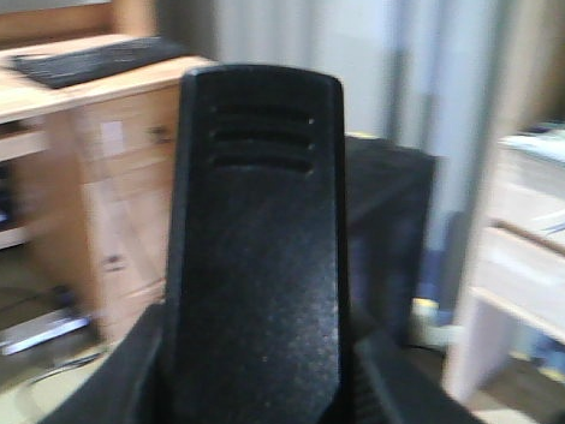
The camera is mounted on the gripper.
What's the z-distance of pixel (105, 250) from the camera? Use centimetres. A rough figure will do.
Its depth is about 150 centimetres.
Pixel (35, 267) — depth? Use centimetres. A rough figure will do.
Maybe 189 centimetres.
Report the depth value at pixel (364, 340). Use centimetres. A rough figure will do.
10 centimetres or so.
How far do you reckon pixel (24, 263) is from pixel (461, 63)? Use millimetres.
My estimate is 1446 millimetres.
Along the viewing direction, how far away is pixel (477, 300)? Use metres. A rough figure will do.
Around 1.25 metres.
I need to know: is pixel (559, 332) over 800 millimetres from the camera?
Yes
